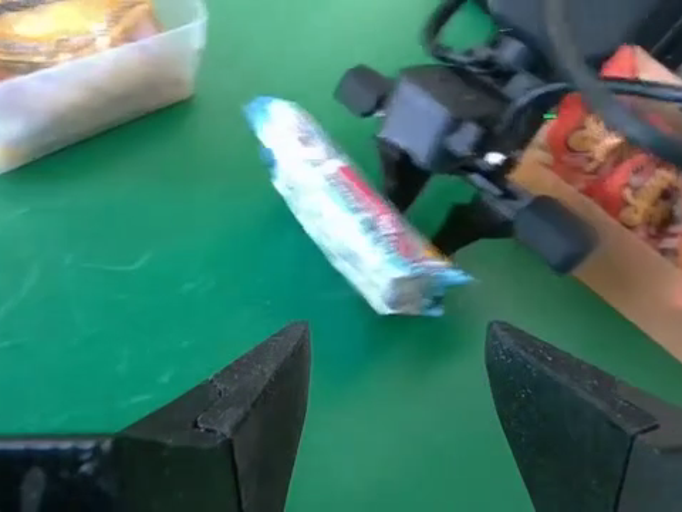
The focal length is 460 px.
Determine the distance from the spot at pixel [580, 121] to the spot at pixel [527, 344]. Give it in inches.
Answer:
11.6 in
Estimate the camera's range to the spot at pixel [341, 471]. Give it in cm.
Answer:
25.2 cm
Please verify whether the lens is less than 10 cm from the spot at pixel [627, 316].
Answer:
no
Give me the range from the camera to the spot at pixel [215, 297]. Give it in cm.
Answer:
28.5 cm
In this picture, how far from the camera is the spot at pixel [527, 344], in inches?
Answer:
3.5 in
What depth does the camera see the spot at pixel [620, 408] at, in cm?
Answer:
6.3 cm
